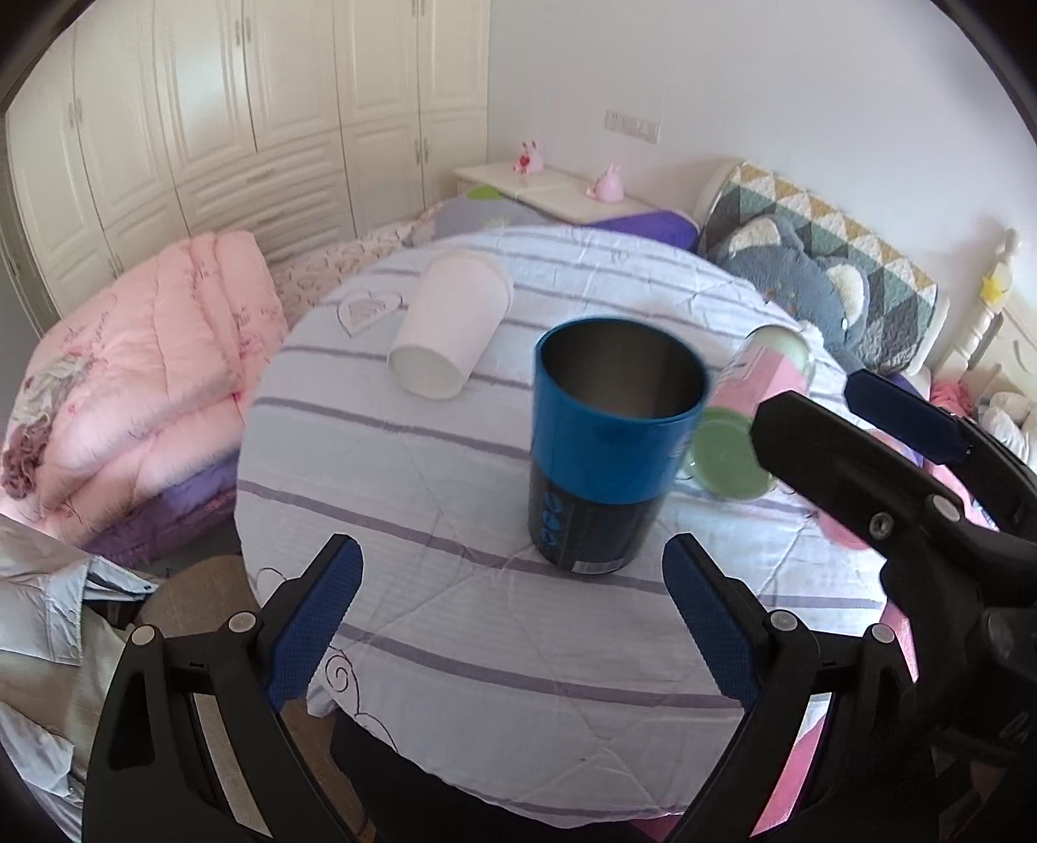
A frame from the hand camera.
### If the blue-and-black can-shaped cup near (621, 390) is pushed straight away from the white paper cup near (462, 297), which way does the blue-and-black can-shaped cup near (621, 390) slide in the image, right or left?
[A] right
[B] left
[A]

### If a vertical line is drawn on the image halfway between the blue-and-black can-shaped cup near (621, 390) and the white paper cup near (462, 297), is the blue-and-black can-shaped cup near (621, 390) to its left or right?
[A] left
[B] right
[B]

